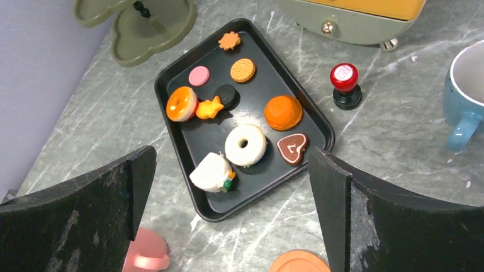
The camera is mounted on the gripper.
<question>Width of the orange cookie seen at [243, 68] please. (in millimeters) A rough figure will do. Number only.</question>
<answer>48</answer>
<question>I want the one farther from the camera, the olive-green stand seen at [153, 10] or the blue cup seen at [469, 104].</question>
<answer>olive-green stand</answer>
<question>Compute the depth of the orange cookie seen at [243, 68] in camera coordinates. (in millimeters) A rough figure will do. Number only.</question>
<answer>510</answer>
